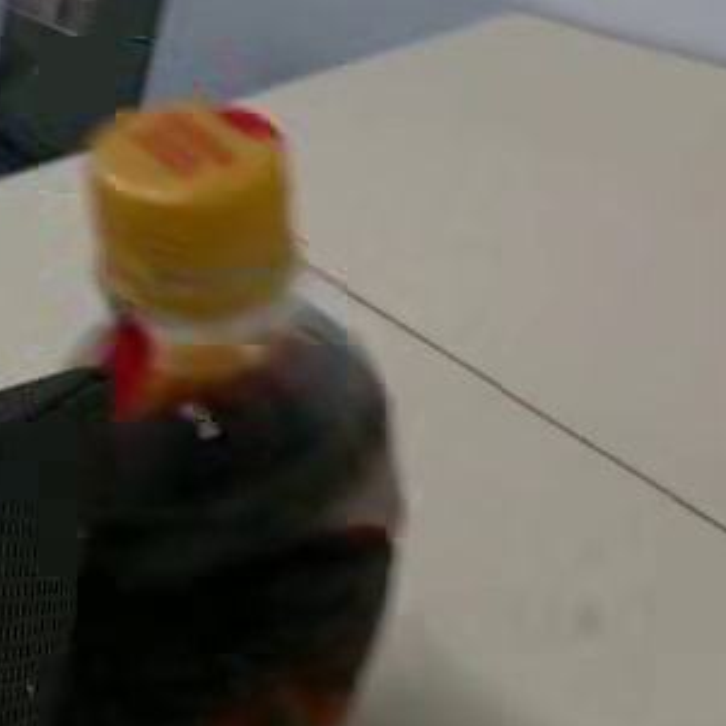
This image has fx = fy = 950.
the yellow cap at [189, 174] grip opening:
2.5 cm.
camera range to the yellow cap at [189, 174]:
12.0 cm.
